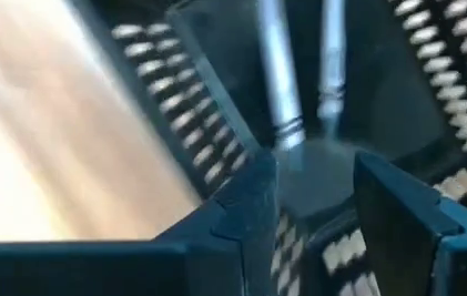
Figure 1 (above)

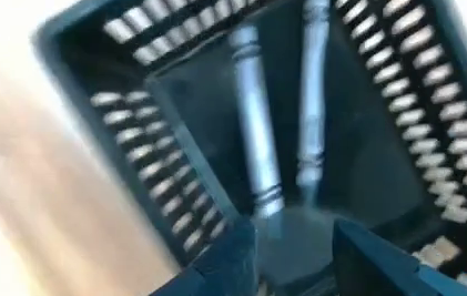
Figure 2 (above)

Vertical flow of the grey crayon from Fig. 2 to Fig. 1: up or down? Up.
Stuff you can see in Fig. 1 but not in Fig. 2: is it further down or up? Down.
